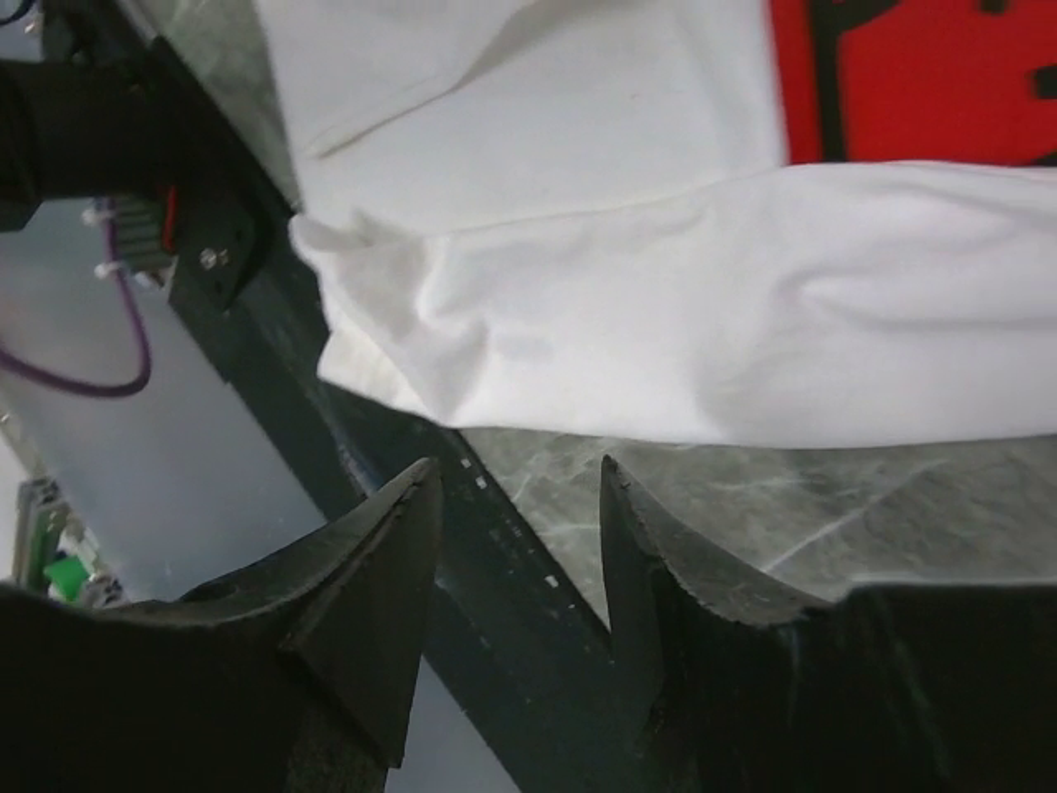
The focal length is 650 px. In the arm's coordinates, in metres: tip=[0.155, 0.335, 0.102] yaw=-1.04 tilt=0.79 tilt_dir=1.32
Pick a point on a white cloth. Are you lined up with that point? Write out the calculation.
White cloth: pixel (573, 246)
Spot straight below the gripper: (680, 375)
Gap right in the image ≈ -0.041 m
Gap up in the image ≈ 0.038 m
Image right, in the arm's axes = (cos(yaw), sin(yaw)) = (cos(-1.04), sin(-1.04)) = (0.506, -0.862)
Image up, in the arm's axes = (-sin(yaw), cos(yaw)) = (0.862, 0.506)
Move = gap right * image right + gap up * image up = -0.041 * (0.506, -0.862) + 0.038 * (0.862, 0.506) = (0.012, 0.055) m
Goal = tip + move = (0.155, 0.335) + (0.012, 0.055) = (0.167, 0.390) m
Length of the move = sqrt(0.012^2 + 0.055^2) = 0.056 m
Lined up (within 0.02 m)? 0.056 >= 0.02, so no
